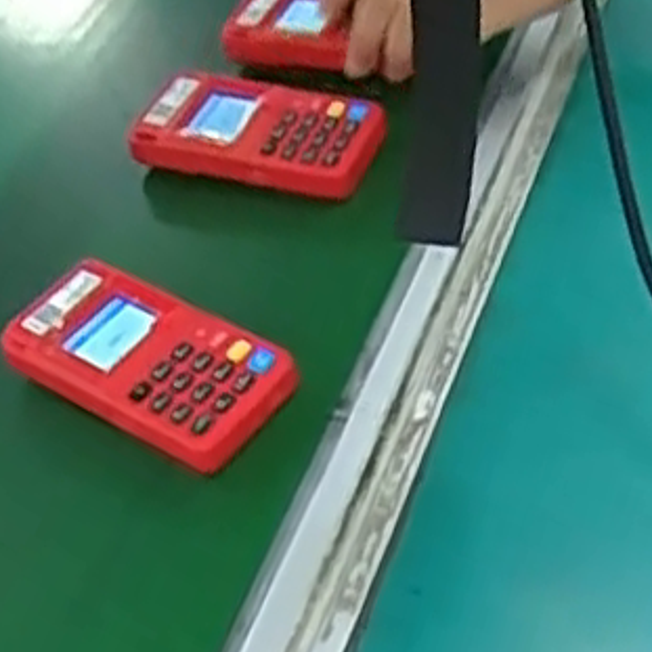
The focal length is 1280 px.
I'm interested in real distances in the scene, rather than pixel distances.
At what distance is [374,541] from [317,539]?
21 mm

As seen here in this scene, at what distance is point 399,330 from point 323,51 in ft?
0.690

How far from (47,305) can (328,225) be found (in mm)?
147

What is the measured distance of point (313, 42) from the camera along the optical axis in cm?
69.9

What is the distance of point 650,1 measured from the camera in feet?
2.203

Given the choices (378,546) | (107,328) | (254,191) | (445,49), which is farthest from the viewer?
(254,191)

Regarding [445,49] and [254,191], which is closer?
[445,49]

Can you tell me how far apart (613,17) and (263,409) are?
11.94 inches

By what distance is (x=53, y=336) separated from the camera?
0.563 metres

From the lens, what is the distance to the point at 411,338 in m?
0.552

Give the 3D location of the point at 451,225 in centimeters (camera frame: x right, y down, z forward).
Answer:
(4.3, -3.5, 44.0)

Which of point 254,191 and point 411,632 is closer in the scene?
point 411,632

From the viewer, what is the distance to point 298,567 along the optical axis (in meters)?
0.469

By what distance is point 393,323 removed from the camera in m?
0.553

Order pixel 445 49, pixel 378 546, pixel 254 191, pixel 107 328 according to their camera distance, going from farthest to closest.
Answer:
1. pixel 254 191
2. pixel 107 328
3. pixel 378 546
4. pixel 445 49

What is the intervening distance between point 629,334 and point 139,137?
0.899 ft

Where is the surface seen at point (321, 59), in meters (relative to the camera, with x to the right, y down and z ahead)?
(-0.002, -0.144, 0.703)

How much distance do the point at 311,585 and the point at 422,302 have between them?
5.79 inches

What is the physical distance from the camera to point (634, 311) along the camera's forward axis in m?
0.529

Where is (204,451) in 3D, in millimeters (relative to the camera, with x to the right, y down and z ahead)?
(-48, 50, 513)

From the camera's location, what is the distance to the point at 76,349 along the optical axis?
1.826 feet

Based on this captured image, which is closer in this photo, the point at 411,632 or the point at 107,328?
the point at 411,632

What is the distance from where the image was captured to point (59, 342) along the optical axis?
1.839 feet
